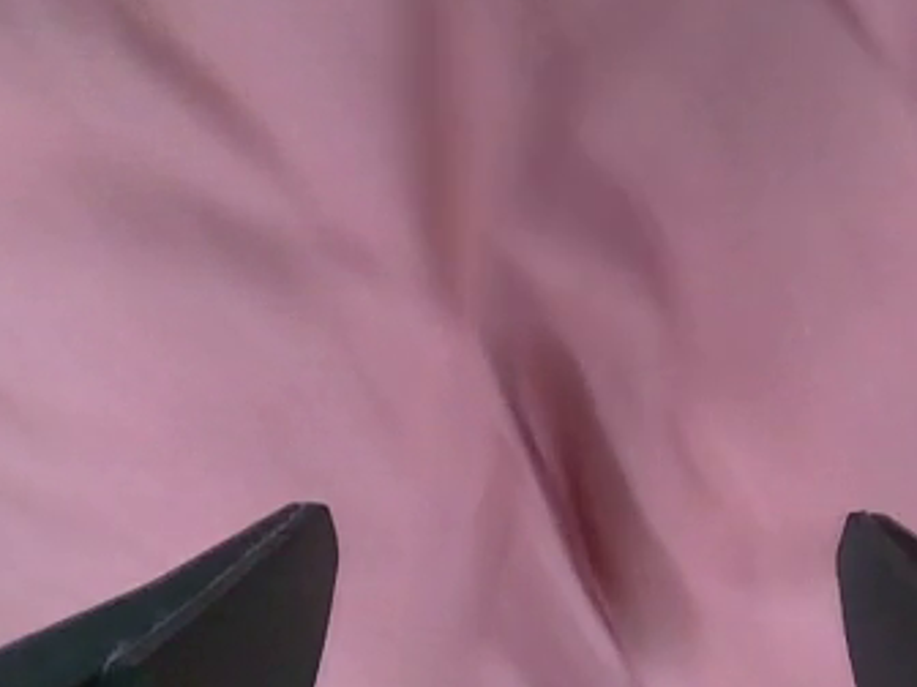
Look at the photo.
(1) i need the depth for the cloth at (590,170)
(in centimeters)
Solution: 20.6
